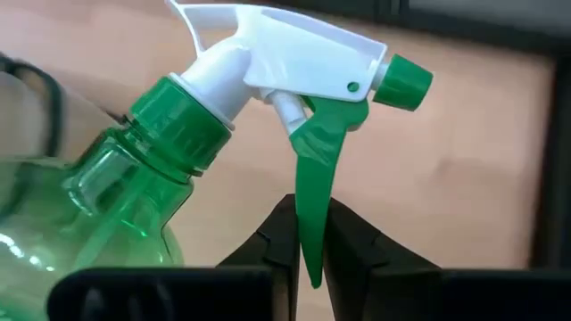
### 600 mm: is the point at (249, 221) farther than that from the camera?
No

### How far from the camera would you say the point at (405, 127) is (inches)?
That's 9.7 in.

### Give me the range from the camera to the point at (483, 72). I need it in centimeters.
It's roughly 25.0 cm from the lens.

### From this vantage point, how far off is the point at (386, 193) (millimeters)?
The depth is 239 mm.

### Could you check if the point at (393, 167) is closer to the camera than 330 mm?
Yes

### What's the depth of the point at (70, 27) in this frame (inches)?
It's 10.4 in away.

